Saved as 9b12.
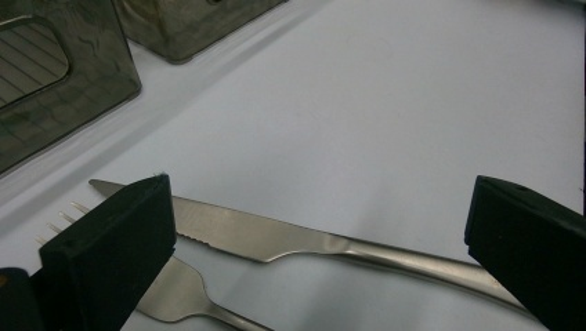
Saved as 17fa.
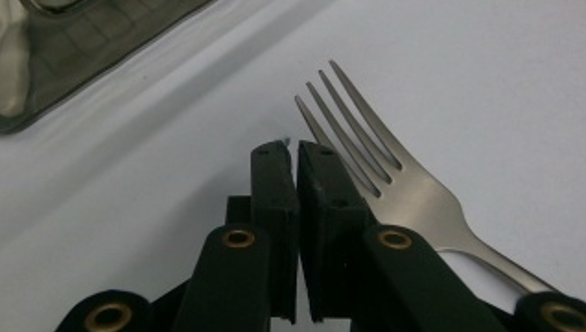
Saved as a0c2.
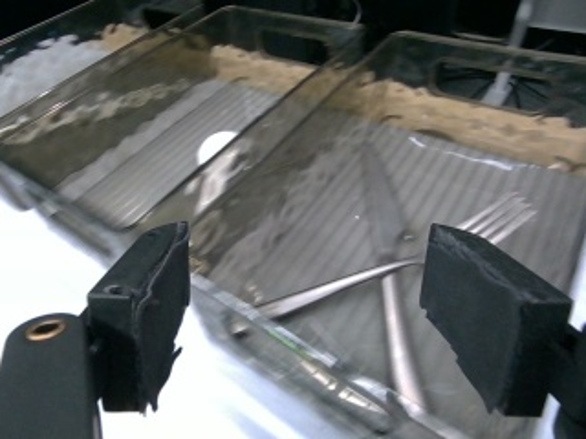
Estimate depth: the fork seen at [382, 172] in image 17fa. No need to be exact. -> About 12 cm
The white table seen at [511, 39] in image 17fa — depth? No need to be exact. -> About 15 cm
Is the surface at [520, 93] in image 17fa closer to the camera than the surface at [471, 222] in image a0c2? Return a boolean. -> True
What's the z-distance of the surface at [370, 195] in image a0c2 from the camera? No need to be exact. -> About 30 cm
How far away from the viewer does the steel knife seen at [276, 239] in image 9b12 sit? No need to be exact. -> About 14 cm
